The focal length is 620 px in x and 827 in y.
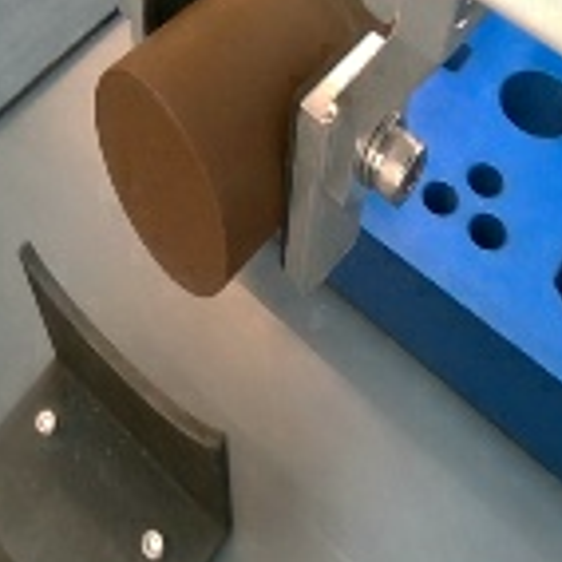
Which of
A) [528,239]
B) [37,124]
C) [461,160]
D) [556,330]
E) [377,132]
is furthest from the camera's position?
[37,124]

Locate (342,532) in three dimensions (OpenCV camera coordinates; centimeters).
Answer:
(2.9, 9.0, 29.6)

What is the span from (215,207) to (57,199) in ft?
1.003

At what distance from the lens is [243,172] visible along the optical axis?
0.113m

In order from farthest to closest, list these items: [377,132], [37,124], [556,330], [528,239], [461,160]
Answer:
[37,124] → [461,160] → [528,239] → [556,330] → [377,132]

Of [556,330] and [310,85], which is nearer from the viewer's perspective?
[310,85]

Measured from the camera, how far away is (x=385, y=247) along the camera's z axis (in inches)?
12.30

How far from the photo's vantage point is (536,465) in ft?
1.035

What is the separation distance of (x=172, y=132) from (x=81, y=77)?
14.39 inches

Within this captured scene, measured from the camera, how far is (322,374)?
0.334m

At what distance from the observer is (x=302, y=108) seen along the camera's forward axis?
10.9 cm

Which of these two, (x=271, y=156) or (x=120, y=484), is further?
(x=120, y=484)

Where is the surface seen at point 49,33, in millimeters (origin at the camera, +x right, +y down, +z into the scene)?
(-169, -136, 437)

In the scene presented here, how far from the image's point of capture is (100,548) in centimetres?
27.9

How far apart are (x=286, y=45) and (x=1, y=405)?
0.262 meters

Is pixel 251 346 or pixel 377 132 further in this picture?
pixel 251 346

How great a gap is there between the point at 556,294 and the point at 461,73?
12.1 centimetres

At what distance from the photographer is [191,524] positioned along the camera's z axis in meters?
0.287

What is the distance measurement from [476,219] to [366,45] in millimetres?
231

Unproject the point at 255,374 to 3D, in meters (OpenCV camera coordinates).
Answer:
(-0.014, 0.038, 0.333)

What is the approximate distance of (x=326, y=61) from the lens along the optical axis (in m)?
0.124

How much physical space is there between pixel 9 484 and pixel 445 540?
0.211 metres

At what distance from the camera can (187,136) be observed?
4.21 inches
